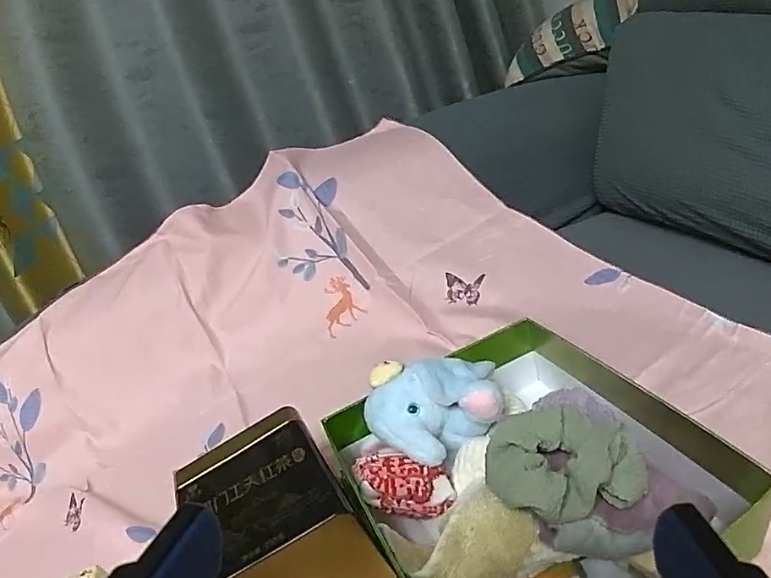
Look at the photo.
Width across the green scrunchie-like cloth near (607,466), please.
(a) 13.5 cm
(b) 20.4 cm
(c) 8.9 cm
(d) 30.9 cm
c
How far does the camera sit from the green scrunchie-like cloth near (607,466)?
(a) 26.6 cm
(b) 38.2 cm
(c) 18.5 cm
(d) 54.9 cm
a
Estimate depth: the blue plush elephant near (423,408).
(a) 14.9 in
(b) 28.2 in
a
